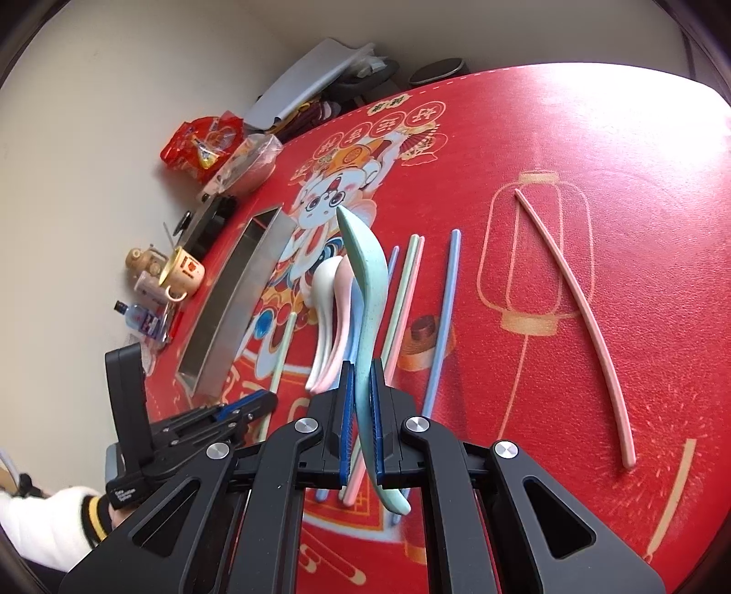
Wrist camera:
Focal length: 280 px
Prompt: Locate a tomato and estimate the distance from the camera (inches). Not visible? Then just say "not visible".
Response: not visible

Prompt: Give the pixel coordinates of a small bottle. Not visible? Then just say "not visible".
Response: (141, 317)

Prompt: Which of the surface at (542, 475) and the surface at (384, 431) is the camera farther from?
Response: surface at (384, 431)

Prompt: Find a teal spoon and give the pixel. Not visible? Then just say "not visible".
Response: (368, 283)

